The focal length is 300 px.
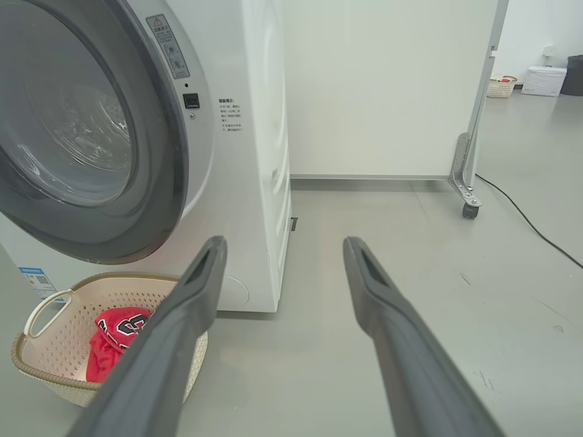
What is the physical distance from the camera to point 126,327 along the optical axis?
1.641 ft

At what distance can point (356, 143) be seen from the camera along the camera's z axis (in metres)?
1.04

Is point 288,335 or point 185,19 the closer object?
point 185,19

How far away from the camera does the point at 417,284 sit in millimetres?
722

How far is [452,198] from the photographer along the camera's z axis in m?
1.09

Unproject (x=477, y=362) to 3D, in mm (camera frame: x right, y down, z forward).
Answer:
(342, 265, 538)

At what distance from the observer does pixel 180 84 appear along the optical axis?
1.357 feet

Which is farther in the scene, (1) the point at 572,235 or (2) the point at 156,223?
(1) the point at 572,235

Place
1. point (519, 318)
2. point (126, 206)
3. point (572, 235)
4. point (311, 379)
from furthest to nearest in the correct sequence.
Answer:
point (572, 235) > point (519, 318) > point (311, 379) > point (126, 206)

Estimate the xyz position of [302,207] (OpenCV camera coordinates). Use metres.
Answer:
(0.039, -0.039, 1.081)

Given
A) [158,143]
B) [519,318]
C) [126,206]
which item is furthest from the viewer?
[519,318]

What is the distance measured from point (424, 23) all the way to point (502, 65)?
2839 millimetres

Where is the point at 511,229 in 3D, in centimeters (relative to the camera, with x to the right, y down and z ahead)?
(65.3, 3.2, 90.8)

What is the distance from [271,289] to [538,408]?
48.5cm

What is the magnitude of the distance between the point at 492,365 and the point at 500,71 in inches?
134.35

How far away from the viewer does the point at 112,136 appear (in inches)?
18.82

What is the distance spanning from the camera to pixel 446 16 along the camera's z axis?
859mm

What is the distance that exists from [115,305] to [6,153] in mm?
331

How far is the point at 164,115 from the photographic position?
1.086 feet

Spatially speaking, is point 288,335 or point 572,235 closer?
point 288,335

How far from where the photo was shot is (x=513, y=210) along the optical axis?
1007mm

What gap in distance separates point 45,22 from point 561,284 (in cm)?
109.7

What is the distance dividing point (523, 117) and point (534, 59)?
1393 millimetres
